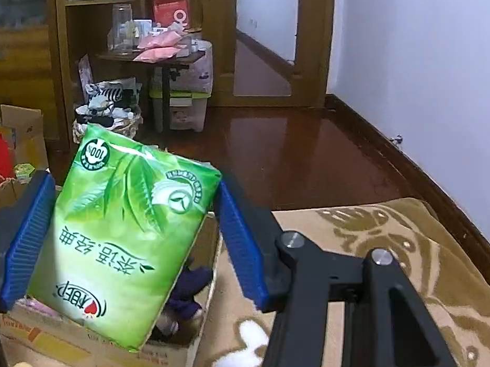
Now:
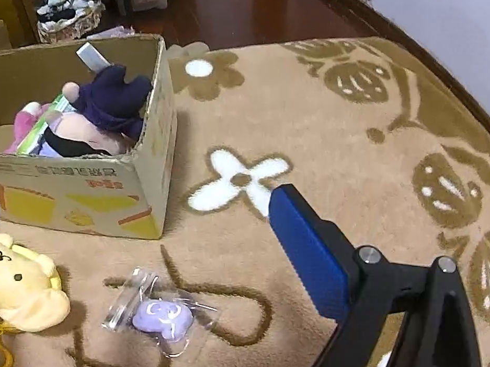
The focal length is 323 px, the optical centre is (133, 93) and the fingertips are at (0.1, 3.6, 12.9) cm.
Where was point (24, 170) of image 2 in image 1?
[72, 331]
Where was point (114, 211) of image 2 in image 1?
out of view
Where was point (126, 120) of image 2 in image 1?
[182, 302]
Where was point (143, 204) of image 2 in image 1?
out of view
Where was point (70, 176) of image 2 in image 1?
[119, 348]
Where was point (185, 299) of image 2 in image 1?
out of view
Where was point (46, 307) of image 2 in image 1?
out of view
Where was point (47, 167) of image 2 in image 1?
[99, 337]
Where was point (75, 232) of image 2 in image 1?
out of view
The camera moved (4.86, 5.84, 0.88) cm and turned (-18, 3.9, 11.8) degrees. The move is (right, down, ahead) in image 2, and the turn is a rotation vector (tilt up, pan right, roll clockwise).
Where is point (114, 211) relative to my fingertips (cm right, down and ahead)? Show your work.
Match in image 1: out of view, so can't triangulate
Depth ≈ 22.9 cm
Right of the camera ≈ -1.5 cm
Down from the camera ≈ 8.8 cm
Offset = (right, down, depth) − fingertips = (-1.5, 8.8, 22.9) − (0.1, 3.6, 12.9) = (-1.6, 5.2, 10.0) cm
Between the fingers? no
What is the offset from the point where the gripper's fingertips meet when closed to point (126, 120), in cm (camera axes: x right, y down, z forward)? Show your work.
Match in image 1: (182, 302)
Lens distortion: too large to triangulate
Depth ≈ 22.7 cm
Right of the camera = (x − centre x) × depth / focal length = (126 − 133) × 22.7 / 323 = -0.5 cm
Down from the camera = (y − centre y) × depth / focal length = (120 − 93) × 22.7 / 323 = 1.9 cm
Offset = (right, down, depth) − fingertips = (-0.5, 1.9, 22.7) − (0.1, 3.6, 12.9) = (-0.6, -1.7, 9.8) cm
Between the fingers? no
